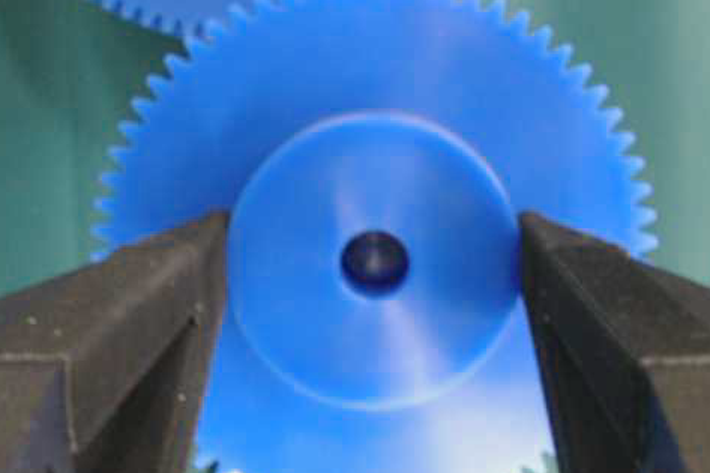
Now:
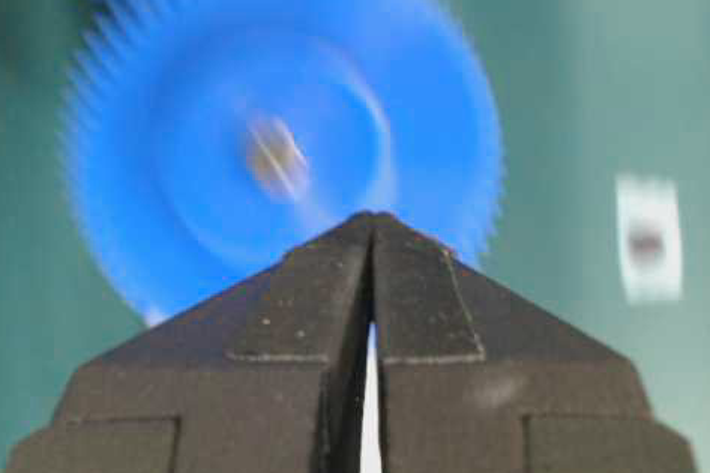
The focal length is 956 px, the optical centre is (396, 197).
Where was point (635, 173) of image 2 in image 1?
out of view
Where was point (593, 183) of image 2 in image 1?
[695, 263]
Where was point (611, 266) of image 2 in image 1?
out of view
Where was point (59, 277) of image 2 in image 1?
hidden
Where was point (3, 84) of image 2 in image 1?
[35, 118]
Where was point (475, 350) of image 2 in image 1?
on the gripper
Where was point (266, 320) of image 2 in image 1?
on the gripper
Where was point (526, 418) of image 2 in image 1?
on the gripper
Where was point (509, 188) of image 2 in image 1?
hidden
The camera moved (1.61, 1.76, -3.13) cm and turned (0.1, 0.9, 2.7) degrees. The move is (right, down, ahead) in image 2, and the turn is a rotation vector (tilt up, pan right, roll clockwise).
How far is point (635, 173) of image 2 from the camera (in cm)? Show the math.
Same point in image 1: out of view, so can't triangulate
Depth ≈ 27.1 cm
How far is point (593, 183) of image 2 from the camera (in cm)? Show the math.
Same point in image 1: (695, 263)
Lens distortion: small
With the camera's turn undone = (695, 263) rotated by (-0.1, -0.9, -2.7) degrees = (681, 251)
Disparity in x = 681 - 593 = 88 px
Pixels from centre = 681 - 396 = 285 px
Depth = (focal length * move right - pixels from centre * move ahead) / disparity = (956 * 1.61 - 285 * (-3.13)) / 88 = (1539.16 - (-892.05)) / 88 = 2431.21 / 88 = 27.6 cm
